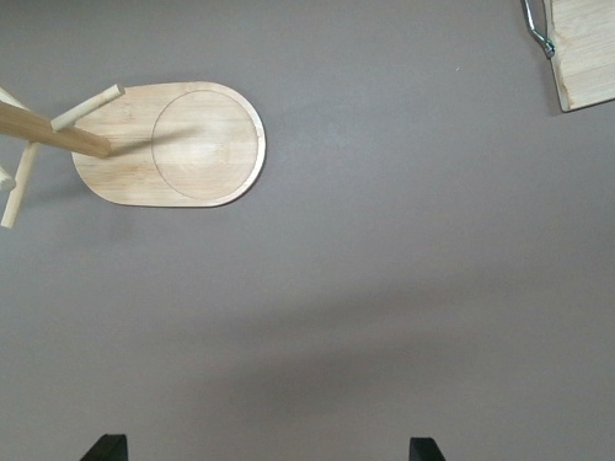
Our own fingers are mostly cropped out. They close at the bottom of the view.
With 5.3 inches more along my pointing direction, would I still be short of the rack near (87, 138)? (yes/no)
yes

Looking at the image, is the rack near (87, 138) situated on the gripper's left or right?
left

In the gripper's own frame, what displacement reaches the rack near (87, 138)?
8.1 inches left, 6.4 inches up, 13.0 inches forward

